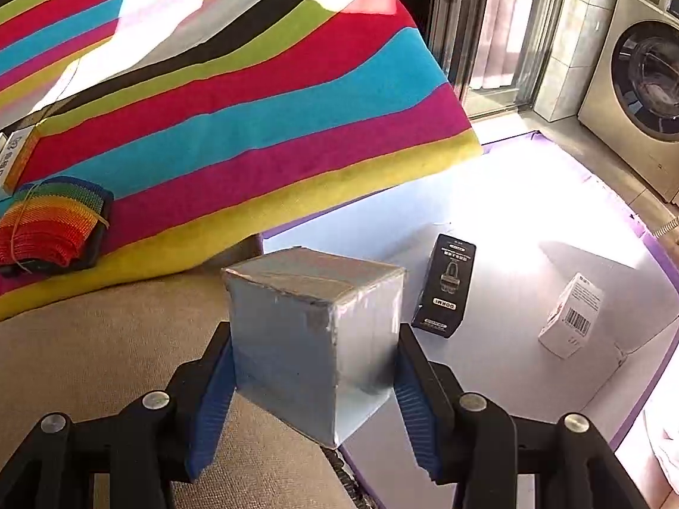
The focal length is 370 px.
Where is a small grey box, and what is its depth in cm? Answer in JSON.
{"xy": [313, 320], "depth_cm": 8.2}
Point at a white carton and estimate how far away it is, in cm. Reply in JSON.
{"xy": [564, 333], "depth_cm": 26.3}
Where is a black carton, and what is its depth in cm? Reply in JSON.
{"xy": [442, 301], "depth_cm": 28.6}
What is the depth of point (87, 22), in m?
0.40
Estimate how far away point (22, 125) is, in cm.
29.3
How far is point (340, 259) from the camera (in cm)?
10.8
